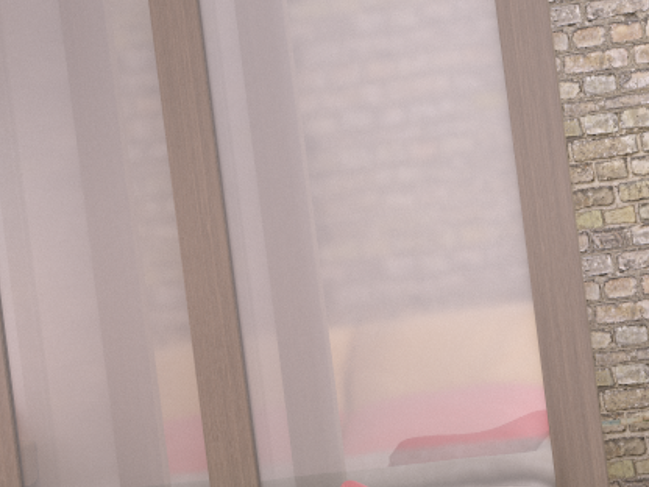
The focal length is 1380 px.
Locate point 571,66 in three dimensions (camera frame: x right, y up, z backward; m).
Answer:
(0.98, 0.70, -5.44)

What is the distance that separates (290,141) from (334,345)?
42 centimetres

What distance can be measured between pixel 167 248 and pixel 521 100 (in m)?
0.80

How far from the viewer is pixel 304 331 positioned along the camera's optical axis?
9.15 feet

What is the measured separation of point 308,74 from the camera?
2784 millimetres

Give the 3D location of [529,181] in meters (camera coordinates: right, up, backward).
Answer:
(0.40, 0.12, -2.66)

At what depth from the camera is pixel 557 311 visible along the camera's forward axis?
2.64 m

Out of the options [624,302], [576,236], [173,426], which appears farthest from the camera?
[624,302]

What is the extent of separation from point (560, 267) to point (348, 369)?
472mm

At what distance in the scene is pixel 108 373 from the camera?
2.95 m

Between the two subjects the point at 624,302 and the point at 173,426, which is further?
the point at 624,302

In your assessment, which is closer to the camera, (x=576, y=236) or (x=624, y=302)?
(x=576, y=236)

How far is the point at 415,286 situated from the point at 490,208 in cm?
21

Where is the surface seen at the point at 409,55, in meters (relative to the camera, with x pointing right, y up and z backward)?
(0.17, 0.37, -2.73)

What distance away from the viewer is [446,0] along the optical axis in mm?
2712

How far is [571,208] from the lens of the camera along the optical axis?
264 centimetres

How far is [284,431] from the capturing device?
2801mm

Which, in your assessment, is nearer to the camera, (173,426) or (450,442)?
(450,442)

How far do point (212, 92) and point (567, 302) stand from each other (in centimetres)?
83

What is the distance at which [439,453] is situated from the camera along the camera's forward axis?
2719 millimetres

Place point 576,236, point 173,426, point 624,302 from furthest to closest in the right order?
point 624,302
point 173,426
point 576,236

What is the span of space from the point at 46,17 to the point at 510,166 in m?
1.04

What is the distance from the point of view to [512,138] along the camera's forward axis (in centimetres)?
267
